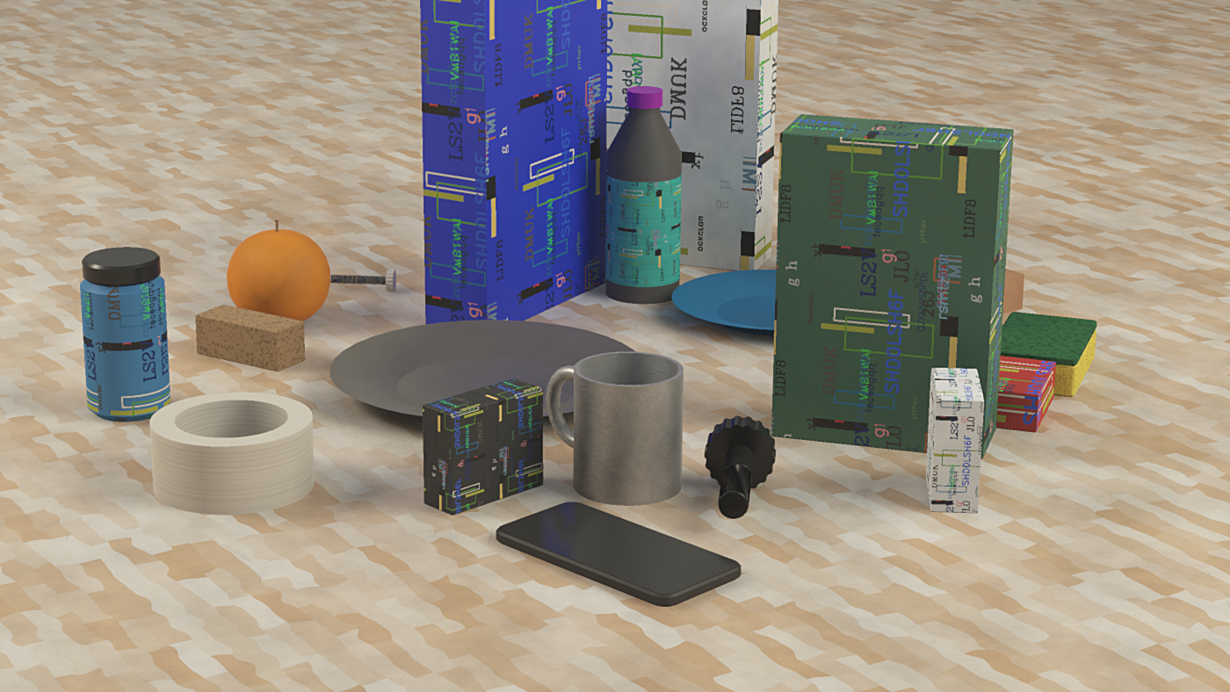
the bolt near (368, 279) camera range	2.09 m
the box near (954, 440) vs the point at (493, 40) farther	The point at (493, 40)
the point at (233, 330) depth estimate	1.90 m
